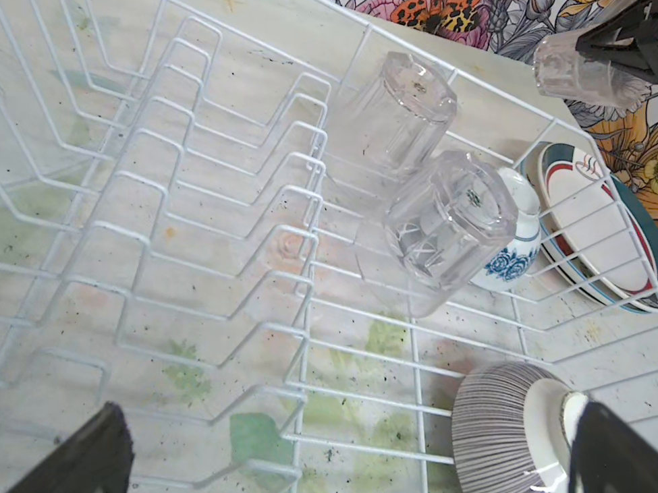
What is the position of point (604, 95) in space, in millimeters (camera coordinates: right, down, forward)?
(277, -142, 425)

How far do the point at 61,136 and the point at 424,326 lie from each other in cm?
28.8

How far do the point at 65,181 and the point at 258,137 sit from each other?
14.5cm

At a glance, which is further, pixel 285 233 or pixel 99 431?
pixel 285 233

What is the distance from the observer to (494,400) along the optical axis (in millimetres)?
291

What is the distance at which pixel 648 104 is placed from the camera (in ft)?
2.231

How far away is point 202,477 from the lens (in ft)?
0.842

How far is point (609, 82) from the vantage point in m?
0.413

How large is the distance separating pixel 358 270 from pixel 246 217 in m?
0.095

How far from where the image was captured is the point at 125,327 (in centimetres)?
27.2

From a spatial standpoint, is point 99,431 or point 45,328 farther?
point 45,328

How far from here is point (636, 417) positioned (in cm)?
43.2

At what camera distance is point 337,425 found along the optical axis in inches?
11.82

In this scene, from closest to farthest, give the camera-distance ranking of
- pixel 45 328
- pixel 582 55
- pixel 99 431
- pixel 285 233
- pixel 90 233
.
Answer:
pixel 99 431, pixel 45 328, pixel 90 233, pixel 285 233, pixel 582 55

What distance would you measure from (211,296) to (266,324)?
38 mm

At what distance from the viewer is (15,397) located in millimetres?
236

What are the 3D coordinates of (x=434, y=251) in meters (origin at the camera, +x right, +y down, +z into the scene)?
(0.068, 0.001, 0.291)

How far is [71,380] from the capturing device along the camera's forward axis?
24.9 centimetres

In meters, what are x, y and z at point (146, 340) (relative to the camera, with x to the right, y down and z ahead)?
(-0.102, 0.047, 0.273)

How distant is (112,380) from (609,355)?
0.442 m

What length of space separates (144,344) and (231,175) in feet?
0.431

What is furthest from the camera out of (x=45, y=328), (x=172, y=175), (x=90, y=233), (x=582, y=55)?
(x=582, y=55)
